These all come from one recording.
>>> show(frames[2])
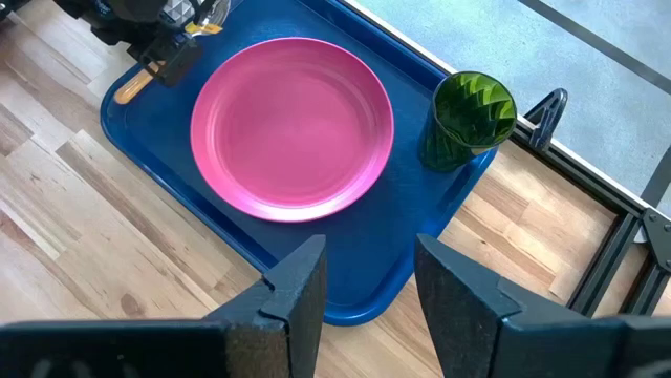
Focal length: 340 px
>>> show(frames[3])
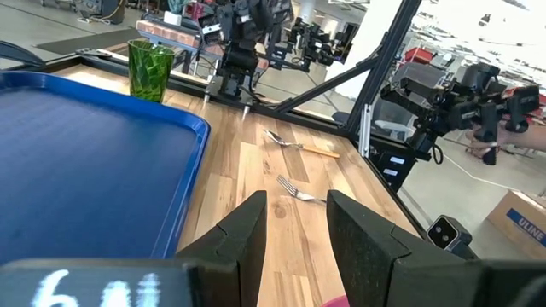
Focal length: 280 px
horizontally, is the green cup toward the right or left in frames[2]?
Right.
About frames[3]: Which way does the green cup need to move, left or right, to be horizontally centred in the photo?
Right.
